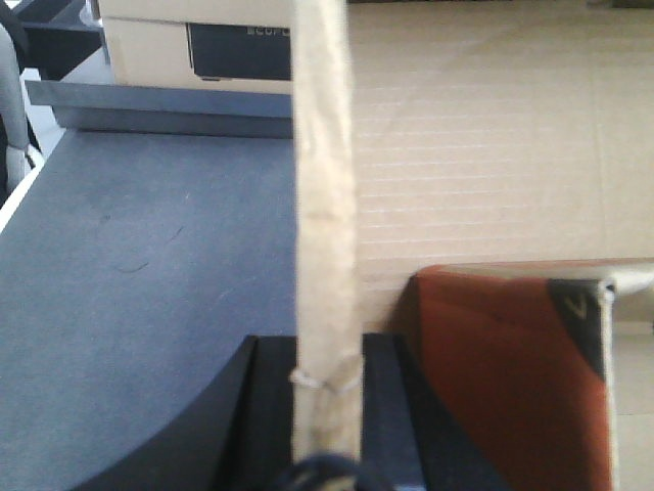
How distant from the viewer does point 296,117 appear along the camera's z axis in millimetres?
82

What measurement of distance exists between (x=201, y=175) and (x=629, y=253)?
598 millimetres

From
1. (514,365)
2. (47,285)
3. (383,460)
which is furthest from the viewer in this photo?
(47,285)

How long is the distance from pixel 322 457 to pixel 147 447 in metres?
0.024

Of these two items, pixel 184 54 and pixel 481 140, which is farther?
pixel 184 54

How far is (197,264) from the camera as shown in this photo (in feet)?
2.074

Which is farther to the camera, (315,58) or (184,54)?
(184,54)

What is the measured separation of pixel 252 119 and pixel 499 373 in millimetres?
695

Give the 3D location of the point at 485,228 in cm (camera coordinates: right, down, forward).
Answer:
(8.8, 0.3, 26.1)

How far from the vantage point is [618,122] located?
27.4 cm

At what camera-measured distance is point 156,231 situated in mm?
673

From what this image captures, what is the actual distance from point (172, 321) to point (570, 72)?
0.460m

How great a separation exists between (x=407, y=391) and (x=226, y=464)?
0.033 m

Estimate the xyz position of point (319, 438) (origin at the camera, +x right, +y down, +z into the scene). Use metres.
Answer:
(0.001, 0.030, 0.072)

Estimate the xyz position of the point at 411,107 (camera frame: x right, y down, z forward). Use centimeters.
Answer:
(5.0, -5.9, 26.3)

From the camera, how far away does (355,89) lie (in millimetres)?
261

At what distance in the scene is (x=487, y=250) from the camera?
258 mm

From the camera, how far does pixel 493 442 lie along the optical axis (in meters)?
0.161

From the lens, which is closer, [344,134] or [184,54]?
[344,134]

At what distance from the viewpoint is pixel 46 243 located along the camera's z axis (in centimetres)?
64.8

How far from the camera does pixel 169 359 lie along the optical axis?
536 mm

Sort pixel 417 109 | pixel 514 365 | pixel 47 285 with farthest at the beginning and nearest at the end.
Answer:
pixel 47 285 → pixel 417 109 → pixel 514 365

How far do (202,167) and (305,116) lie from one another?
71.3 cm
